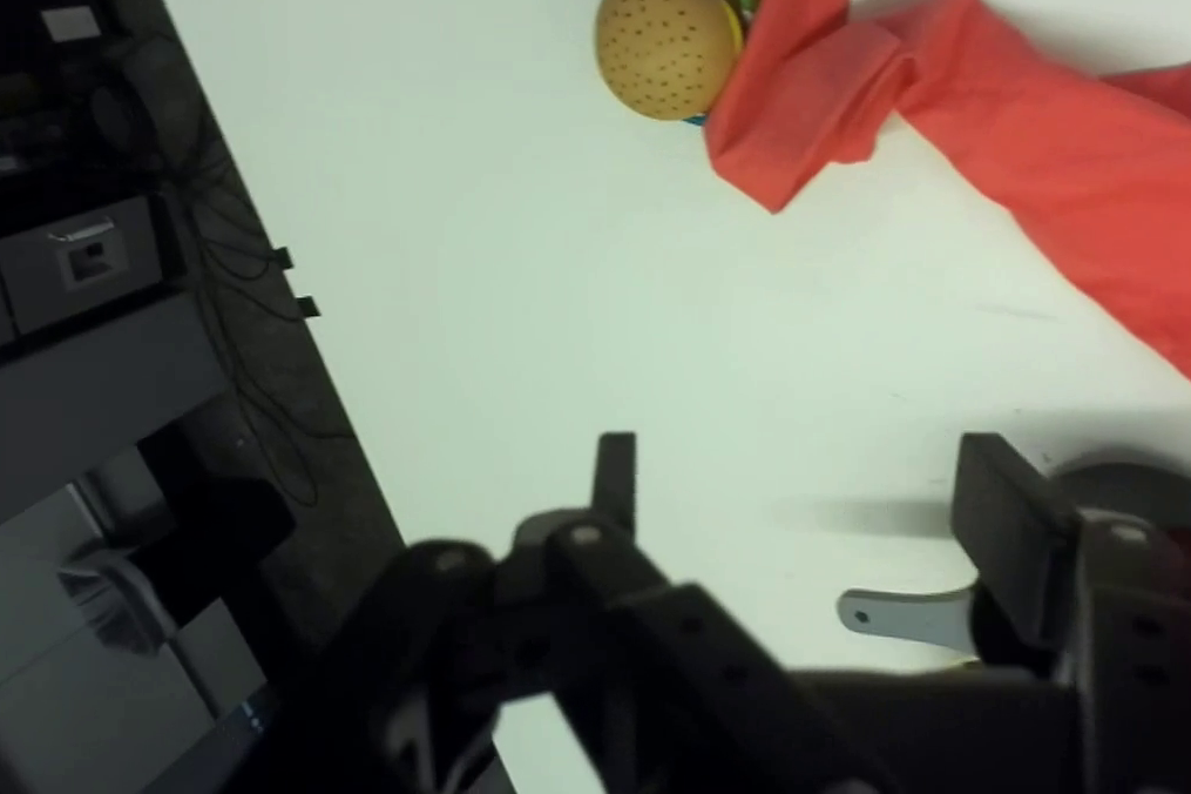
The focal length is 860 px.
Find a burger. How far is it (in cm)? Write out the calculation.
Position in the image: (662, 42)
Endpoints: (597, 13), (738, 54)
Size in the image = √((738 − 597)² + (54 − 13)²) = 147 px
True size ≈ 6.6 cm
Depth = focal length × true size / size in the image = 860 × 6.6 / 147 = 38.6 cm
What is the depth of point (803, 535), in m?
0.55
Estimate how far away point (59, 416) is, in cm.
247.3
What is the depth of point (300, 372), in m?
2.69
